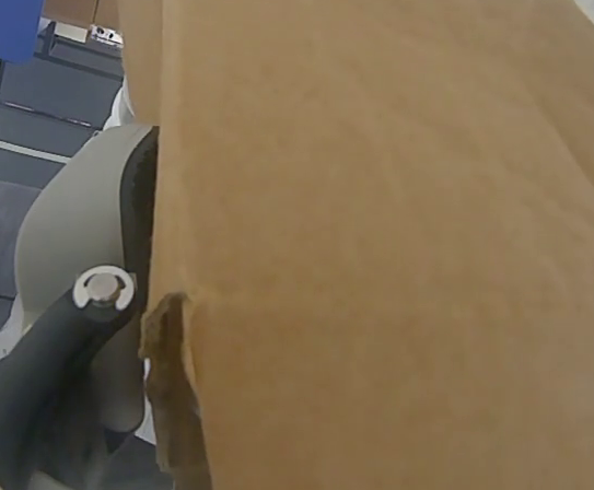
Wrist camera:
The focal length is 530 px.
The point at [358, 334] and the point at [123, 159] differ in depth, and the closer of them is the point at [358, 334].
distance from the point at [371, 206] to the point at [407, 319] is roughly 17 millimetres
When the point at [50, 481] and the point at [25, 125] are compared by distance to the camera, the closer is the point at [50, 481].
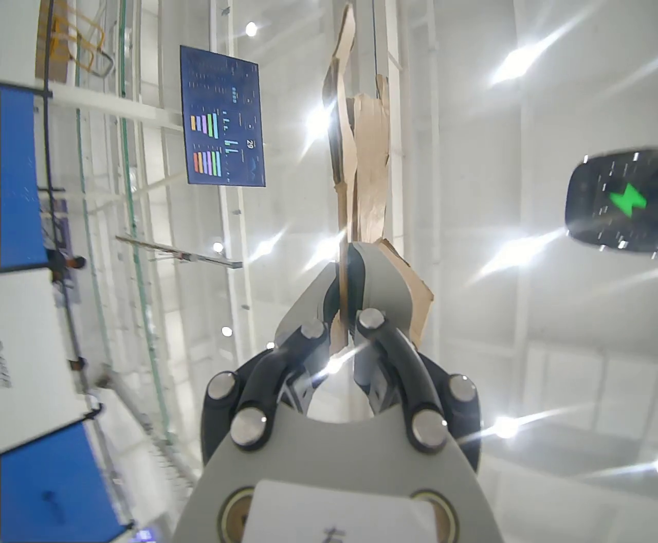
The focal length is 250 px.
The point at [90, 35] and the point at [571, 61] differ in depth, and the closer of them is the point at [571, 61].
distance from the point at [582, 405] to the point at [90, 483] is roughly 6468 millimetres
When the point at [102, 166] and the point at [582, 405] are compared by distance to the camera, the closer is the point at [582, 405].
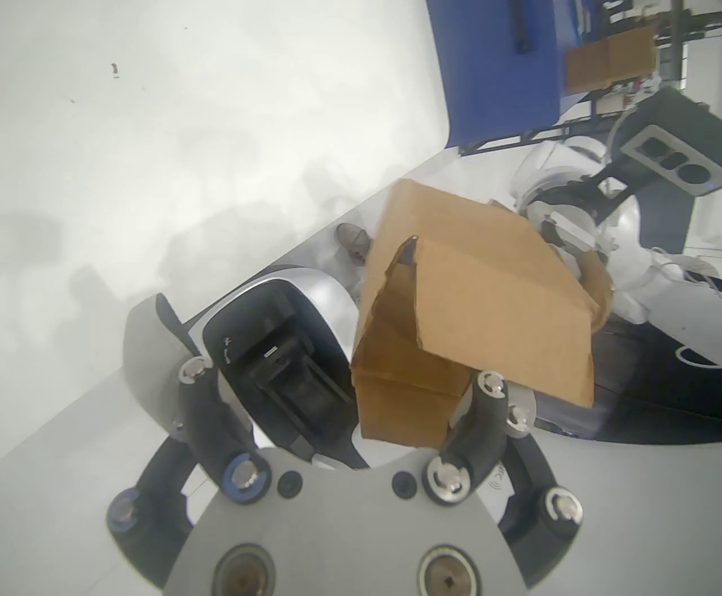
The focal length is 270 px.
The point at [450, 286] and the point at [606, 186] differ in depth, and the closer of them is the point at [450, 286].
distance from the point at [489, 54] to the point at [489, 289] is roughly 607 millimetres
When the point at [489, 289] and the point at [136, 246] are compared by distance to the camera, the closer is the point at [489, 289].
